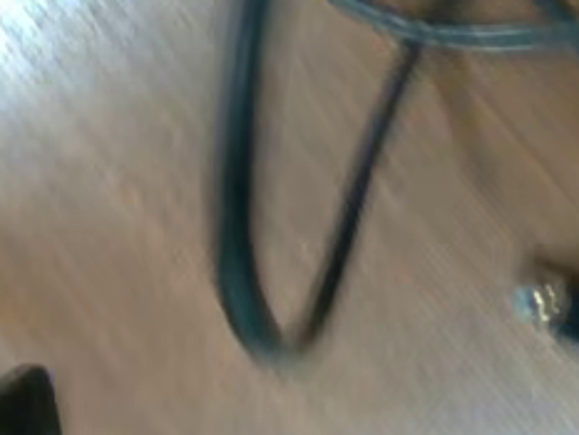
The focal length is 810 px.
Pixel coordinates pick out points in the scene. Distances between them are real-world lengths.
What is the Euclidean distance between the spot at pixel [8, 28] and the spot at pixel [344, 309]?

134 millimetres.

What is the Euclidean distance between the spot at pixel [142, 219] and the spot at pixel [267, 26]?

71 millimetres.

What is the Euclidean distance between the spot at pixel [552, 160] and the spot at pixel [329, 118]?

59 millimetres.

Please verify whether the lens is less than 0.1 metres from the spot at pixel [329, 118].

No.

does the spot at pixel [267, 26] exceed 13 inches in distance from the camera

No.

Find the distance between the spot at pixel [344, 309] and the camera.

224 millimetres.

